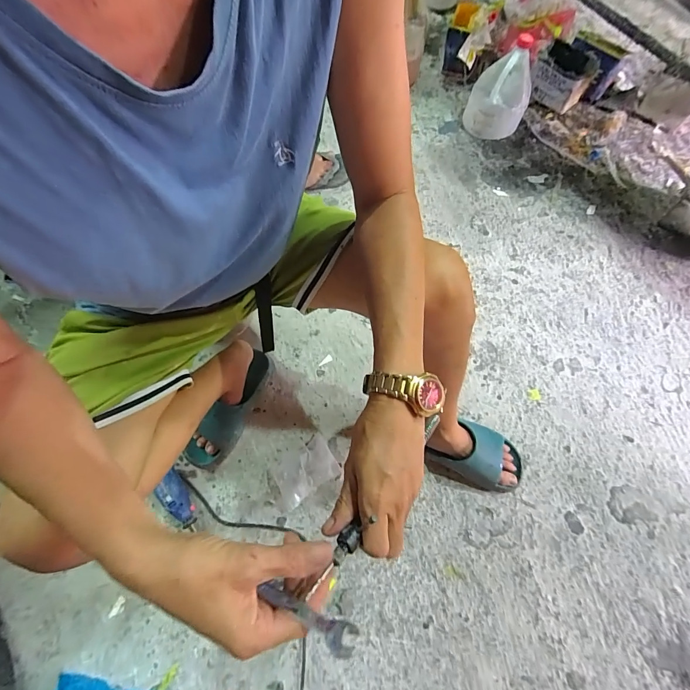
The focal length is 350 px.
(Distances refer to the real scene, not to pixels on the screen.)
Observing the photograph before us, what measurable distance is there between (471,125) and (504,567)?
3.851 feet

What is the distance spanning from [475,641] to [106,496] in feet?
2.32

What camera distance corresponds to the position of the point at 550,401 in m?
0.81

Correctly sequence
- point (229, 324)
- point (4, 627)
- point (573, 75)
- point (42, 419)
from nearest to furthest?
point (42, 419) → point (229, 324) → point (4, 627) → point (573, 75)

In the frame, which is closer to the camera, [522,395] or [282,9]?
[282,9]

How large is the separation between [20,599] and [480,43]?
68.16 inches

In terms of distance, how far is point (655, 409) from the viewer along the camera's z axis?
0.81 metres

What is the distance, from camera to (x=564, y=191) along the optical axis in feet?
3.36

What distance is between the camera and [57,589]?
632 millimetres

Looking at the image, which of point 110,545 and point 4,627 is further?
point 4,627

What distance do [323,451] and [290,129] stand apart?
0.59m

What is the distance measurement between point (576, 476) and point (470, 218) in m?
0.69

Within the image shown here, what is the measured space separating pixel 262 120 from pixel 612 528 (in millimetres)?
925

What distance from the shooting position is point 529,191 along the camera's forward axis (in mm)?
1020

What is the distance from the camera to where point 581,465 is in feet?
2.48

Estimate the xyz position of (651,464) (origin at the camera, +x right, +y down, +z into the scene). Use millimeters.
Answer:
(659, 258, 756)

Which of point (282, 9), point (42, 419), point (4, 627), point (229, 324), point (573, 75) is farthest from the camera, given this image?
point (573, 75)

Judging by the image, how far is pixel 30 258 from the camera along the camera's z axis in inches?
8.64

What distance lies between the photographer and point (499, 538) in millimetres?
698

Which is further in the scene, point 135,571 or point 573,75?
point 573,75

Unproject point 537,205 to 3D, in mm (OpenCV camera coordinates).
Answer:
(550, -398, 1005)

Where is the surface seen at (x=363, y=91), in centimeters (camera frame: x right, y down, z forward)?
(1.5, -20.8, 28.8)

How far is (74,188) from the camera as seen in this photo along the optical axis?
204 millimetres
